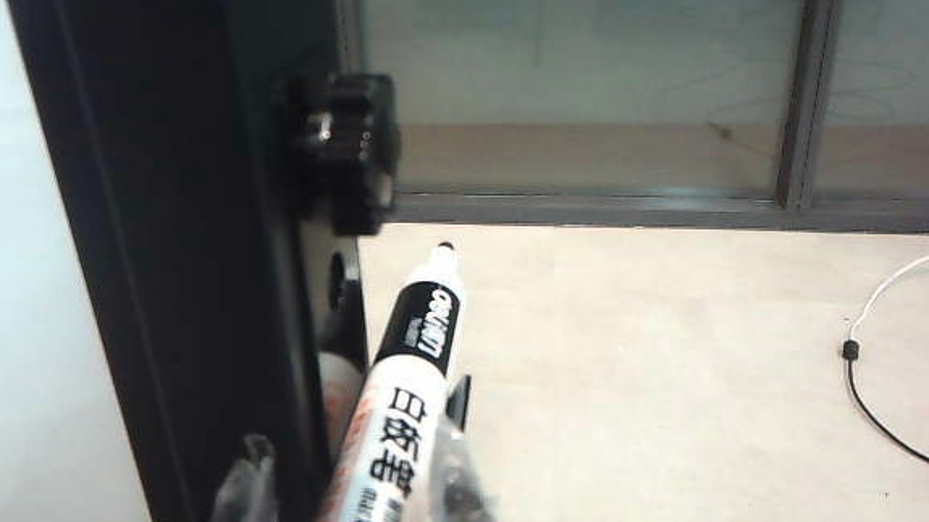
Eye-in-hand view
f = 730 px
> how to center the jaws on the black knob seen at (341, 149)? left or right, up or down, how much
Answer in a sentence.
To face the black knob seen at (341, 149) head-on, the hand should translate 0.1 inches left and 1.5 inches up.
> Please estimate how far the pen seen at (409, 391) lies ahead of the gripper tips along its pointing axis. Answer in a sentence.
The axial distance from the jaws to the pen seen at (409, 391) is 0.9 inches.
